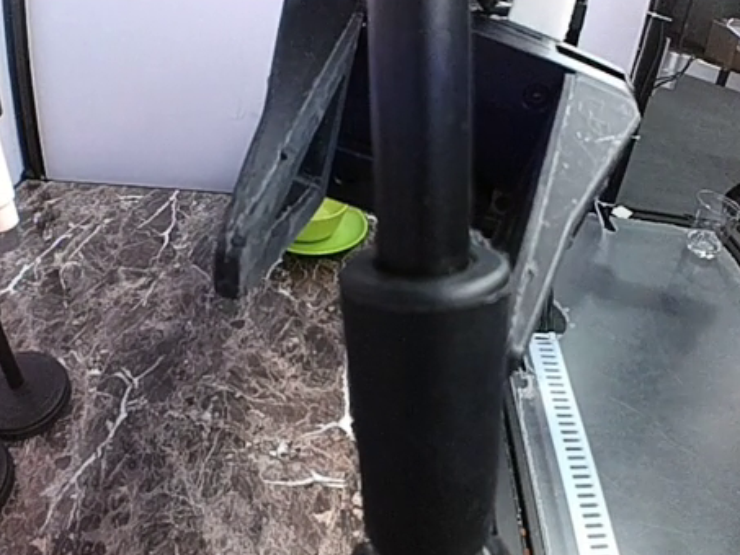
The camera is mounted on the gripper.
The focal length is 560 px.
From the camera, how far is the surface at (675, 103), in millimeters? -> The camera is 4107 millimeters from the surface at (675, 103).
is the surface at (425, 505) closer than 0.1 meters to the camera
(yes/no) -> yes
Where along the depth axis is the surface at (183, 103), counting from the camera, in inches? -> Roughly 33.2 inches.
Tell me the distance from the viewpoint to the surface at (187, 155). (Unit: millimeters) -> Its depth is about 893 millimeters.
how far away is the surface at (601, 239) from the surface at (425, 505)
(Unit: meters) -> ~0.867 meters
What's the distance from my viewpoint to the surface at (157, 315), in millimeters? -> Maybe 613 millimeters.
